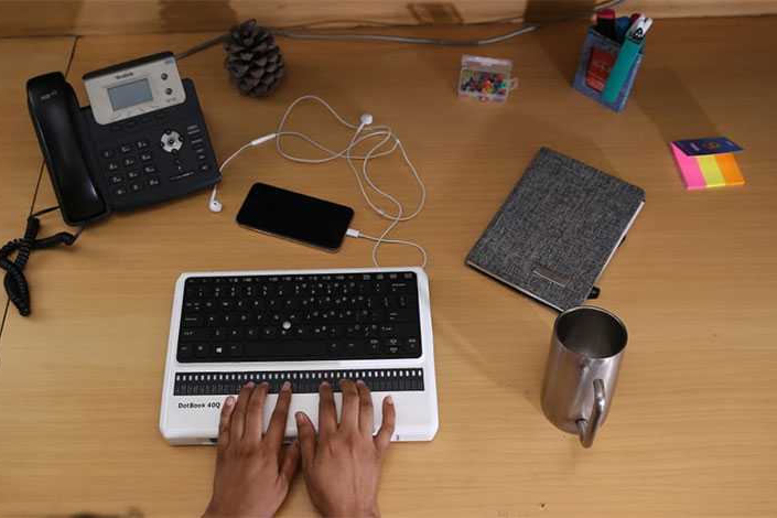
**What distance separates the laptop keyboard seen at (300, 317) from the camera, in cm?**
127.5 cm

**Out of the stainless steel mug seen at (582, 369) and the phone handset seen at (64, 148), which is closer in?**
the stainless steel mug

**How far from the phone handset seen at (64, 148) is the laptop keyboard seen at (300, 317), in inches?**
13.4 in

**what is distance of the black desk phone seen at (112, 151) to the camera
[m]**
1.367 m

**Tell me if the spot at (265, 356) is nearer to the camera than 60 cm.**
nope

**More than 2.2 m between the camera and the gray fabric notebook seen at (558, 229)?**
nope

